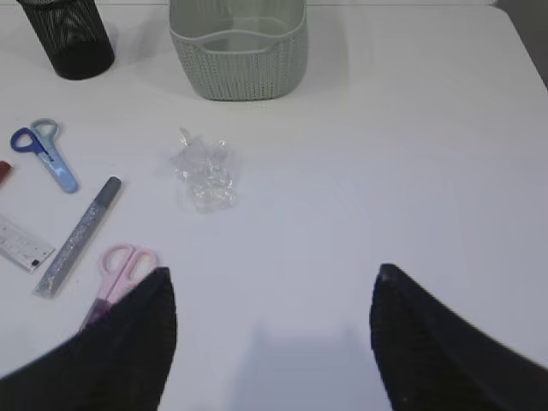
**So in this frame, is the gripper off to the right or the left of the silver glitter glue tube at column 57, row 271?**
right

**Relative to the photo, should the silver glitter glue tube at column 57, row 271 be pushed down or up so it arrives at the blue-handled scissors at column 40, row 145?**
up

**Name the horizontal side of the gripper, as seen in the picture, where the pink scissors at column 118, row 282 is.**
left

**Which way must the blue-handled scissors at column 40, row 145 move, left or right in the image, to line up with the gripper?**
right

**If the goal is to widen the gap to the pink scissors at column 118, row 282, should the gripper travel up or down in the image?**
up

